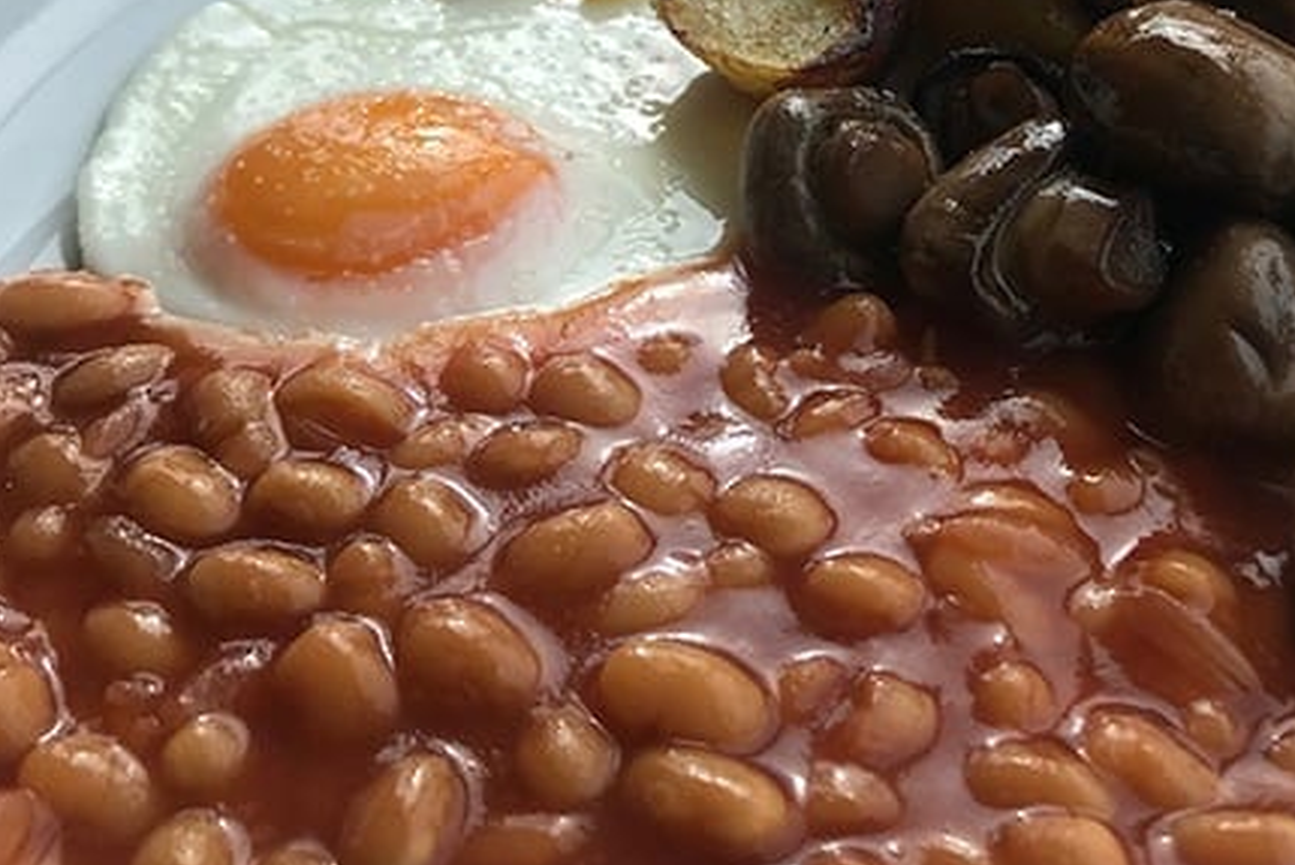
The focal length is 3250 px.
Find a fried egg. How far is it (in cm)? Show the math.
Position in the image: (408, 155)
Edges: (82, 179), (739, 131)
Size in the image = √((739 - 82)² + (179 - 131)²) = 659 px
Physical size ≈ 9.3 cm
Distance from the camera = focal length × physical size / size in the image = 3250 × 9.3 / 659 = 45.9 cm
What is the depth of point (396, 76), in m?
0.473
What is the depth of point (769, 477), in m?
0.405
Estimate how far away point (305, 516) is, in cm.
40.0
